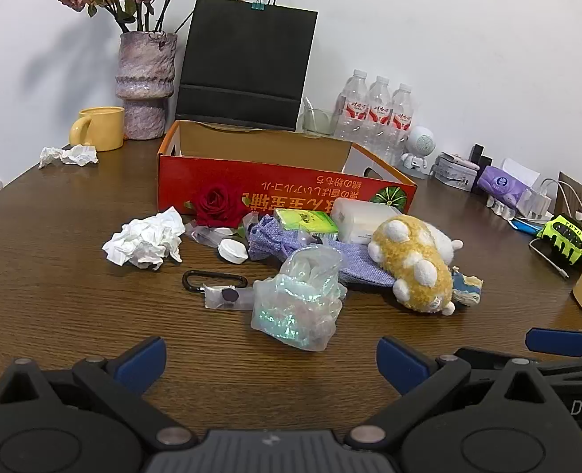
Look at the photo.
Depth of the iridescent plastic bag at (x=296, y=297) from the viewer?
a) 11.0 cm
b) 20.2 cm
c) 3.3 cm
d) 6.0 cm
b
Find which of the red rose at (x=218, y=200) and point (x=229, y=66) lies farther from the camera.
a) point (x=229, y=66)
b) the red rose at (x=218, y=200)
a
depth of the orange-red cardboard box at (x=274, y=182)
a) 7.1 cm
b) 12.4 cm
c) 37.6 cm
d) 21.6 cm
c
how far away is the black carabiner at (x=214, y=281) from the camera in this shot
a) 9.2 cm
b) 15.9 cm
c) 48.2 cm
d) 27.7 cm
d
Could you estimate how far point (x=5, y=198) is from the camera?
a) 53.3 cm
b) 20.4 cm
c) 33.0 cm
c
